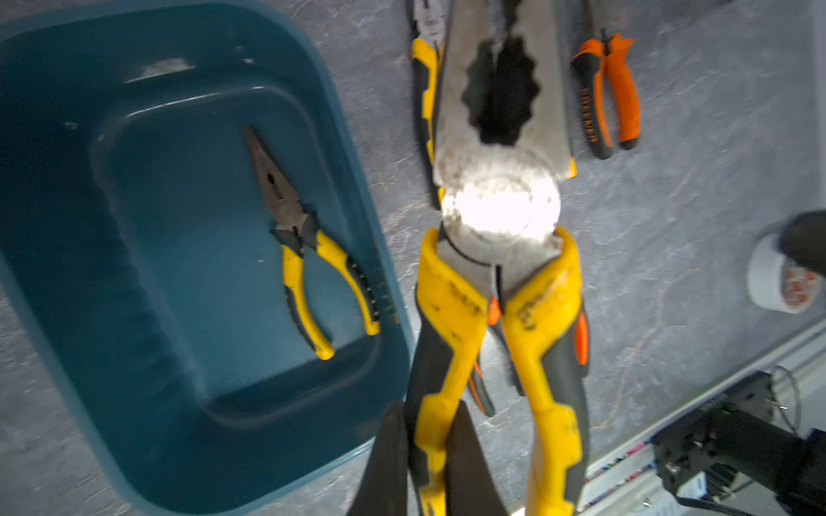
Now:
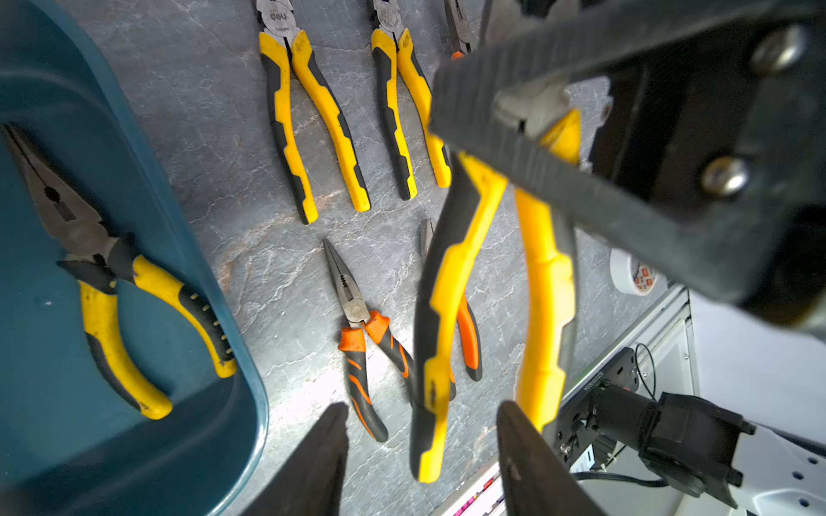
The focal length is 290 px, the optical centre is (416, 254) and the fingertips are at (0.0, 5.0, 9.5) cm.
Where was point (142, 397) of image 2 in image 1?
[317, 340]
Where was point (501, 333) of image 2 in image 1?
[610, 333]
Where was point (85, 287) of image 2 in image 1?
[287, 251]
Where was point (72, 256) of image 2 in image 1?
[280, 226]
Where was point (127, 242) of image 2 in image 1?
[313, 218]
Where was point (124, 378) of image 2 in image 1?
[307, 323]
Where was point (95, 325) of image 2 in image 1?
[291, 280]
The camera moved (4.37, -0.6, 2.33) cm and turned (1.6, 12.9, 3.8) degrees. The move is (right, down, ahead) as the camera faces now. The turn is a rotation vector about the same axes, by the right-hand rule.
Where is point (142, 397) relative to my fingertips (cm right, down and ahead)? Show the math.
Same point in image 1: (317, 340)
Lens distortion: small
Without the rotation = (317, 340) rotated by (-1.6, -12.9, -3.8) degrees = (242, 369)
Shift in x = 242 - 142 = 100 px
Pixels from centre = 242 - 416 = -174 px
Depth = (focal length * move right - pixels from centre * move ahead) / shift = (290 * 4.37 - (-174) * 2.33) / 100 = (1267.3 - (-405.42)) / 100 = 1672.72 / 100 = 16.7 cm
Right of the camera: about -15.9 cm
Down from the camera: about 7.8 cm
Offset = (right, down, depth) - fingertips = (-15.9, 7.8, 16.7) - (0.0, 5.0, 9.5) = (-15.9, 2.8, 7.2) cm
If I closed now, would that point be between the fingertips? no
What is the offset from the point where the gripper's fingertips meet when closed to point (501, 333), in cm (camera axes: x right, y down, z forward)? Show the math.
Same point in image 1: (610, 333)
Lens distortion: small
Without the rotation = (610, 333) rotated by (-1.6, -12.9, -3.8) degrees = (532, 323)
Shift in x = 532 - 501 = 31 px
Pixels from centre = 532 - 416 = 116 px
Depth = (focal length * move right - pixels from centre * move ahead) / shift = (290 * 4.37 - 116 * 2.33) / 31 = (1267.3 - 270.28) / 31 = 997.02 / 31 = 32.2 cm
Right of the camera: about 9.4 cm
Down from the camera: about 8.2 cm
Offset = (right, down, depth) - fingertips = (9.4, 8.2, 32.2) - (0.0, 5.0, 9.5) = (9.4, 3.2, 22.7) cm
If I closed now, would that point be between the fingertips? no
